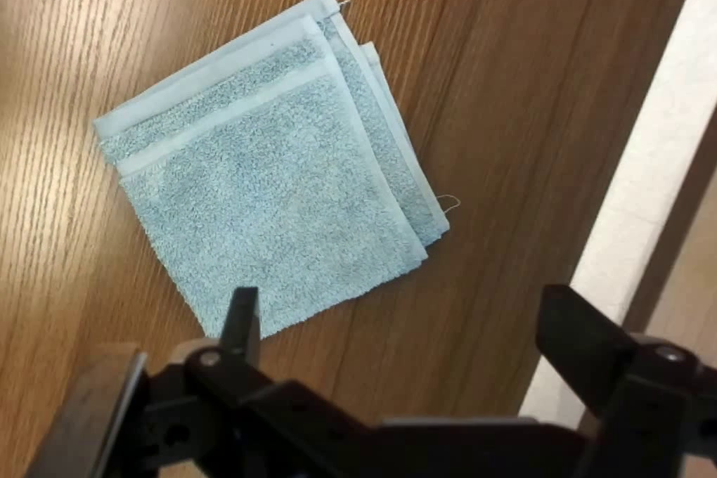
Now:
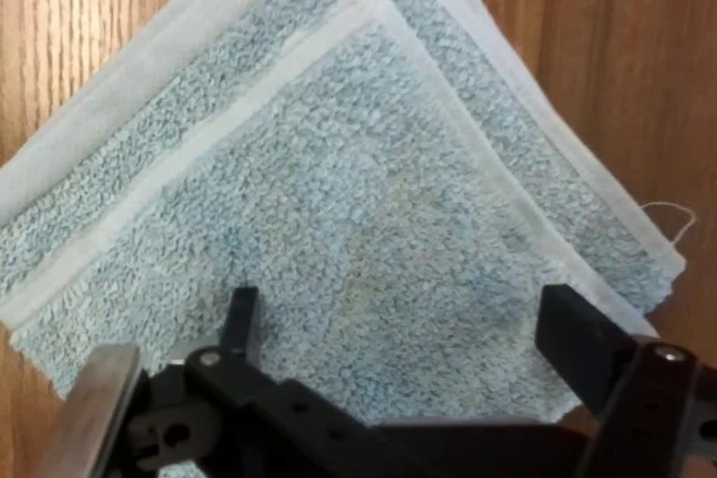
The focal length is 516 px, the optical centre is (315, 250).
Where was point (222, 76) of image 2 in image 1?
[254, 81]
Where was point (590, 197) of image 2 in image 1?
[411, 182]
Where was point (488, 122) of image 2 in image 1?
[372, 134]
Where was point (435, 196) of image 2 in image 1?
[339, 163]
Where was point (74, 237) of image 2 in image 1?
[166, 139]
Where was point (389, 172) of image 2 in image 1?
[320, 146]
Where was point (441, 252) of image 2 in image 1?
[336, 190]
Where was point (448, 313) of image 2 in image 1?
[333, 221]
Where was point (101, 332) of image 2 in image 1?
[166, 188]
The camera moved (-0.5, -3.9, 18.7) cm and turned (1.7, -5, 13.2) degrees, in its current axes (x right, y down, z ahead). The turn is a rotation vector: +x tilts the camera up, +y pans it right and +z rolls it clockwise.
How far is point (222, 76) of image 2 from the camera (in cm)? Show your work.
Same point in image 1: (254, 81)
Lens distortion: small
Without the rotation = (254, 81) rotated by (-1.7, 5, -13.2) degrees = (265, 112)
Shift in x = 265 − 222 = 43 px
Pixels from centre = 265 − 315 = -50 px
Depth = (focal length × move right − pixels from centre × move ahead) / shift = (516 × (-0.5) − (-50) × 18.7) / 43 = (-258 − (-935)) / 43 = 677 / 43 = 15.7 cm
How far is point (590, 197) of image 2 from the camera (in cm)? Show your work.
Same point in image 1: (411, 182)
Lens distortion: small
Without the rotation = (411, 182) rotated by (-1.7, 5, -13.2) degrees = (441, 171)
Shift in x = 441 − 590 = -149 px
Pixels from centre = 441 − 315 = 126 px
Depth = (focal length × move right − pixels from centre × move ahead) / shift = (516 × (-0.5) − 126 × 18.7) / (-149) = (-258 − 2356.2) / (-149) = -2614.2 / (-149) = 17.5 cm
